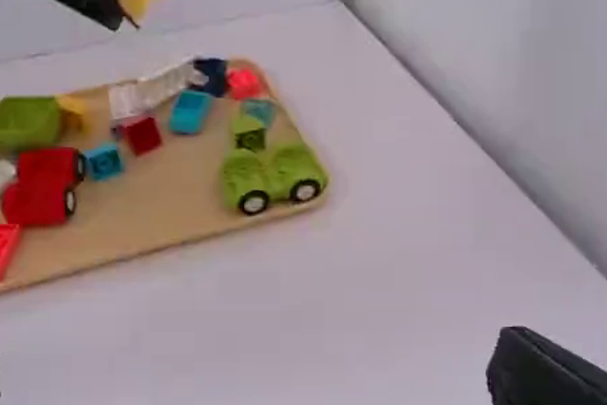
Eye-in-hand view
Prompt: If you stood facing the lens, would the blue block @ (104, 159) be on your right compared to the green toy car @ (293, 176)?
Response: yes

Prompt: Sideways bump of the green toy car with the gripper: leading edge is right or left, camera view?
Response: right

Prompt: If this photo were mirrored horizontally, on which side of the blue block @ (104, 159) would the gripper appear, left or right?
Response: left

